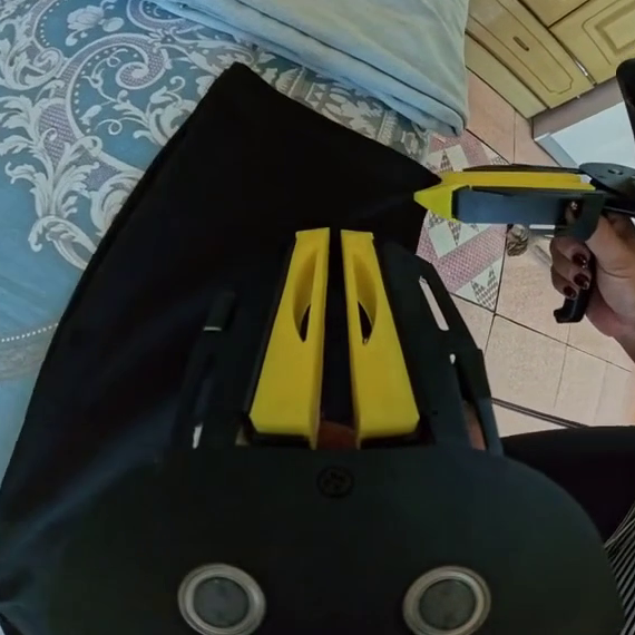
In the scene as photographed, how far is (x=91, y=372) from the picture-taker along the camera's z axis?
20.3 centimetres

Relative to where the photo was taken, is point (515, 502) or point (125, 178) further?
point (125, 178)

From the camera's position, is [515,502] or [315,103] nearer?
[515,502]

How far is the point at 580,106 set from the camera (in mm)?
949

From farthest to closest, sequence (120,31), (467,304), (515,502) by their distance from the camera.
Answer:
(467,304) > (120,31) > (515,502)

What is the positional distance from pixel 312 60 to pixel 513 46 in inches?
55.51

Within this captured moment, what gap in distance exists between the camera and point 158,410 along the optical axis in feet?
0.708

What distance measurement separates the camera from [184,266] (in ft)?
0.715

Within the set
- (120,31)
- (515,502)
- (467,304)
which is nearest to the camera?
(515,502)

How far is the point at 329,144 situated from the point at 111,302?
21.7 centimetres

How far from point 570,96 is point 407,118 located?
5.203 ft

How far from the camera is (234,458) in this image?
0.059m

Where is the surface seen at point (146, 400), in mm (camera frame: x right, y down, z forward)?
(-125, 66, 214)

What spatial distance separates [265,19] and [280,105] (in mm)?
83

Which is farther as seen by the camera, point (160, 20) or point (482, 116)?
point (482, 116)

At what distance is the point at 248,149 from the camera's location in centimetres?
22.4

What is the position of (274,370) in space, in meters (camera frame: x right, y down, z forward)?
(-0.011, 0.013, 0.078)

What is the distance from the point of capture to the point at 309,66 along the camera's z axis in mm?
238

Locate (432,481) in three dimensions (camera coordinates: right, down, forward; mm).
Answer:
(21, 32, 53)

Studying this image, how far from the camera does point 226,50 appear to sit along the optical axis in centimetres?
21.8

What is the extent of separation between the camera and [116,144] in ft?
0.662

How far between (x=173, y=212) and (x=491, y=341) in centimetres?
128.5

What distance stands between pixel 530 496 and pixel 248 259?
8.58 inches
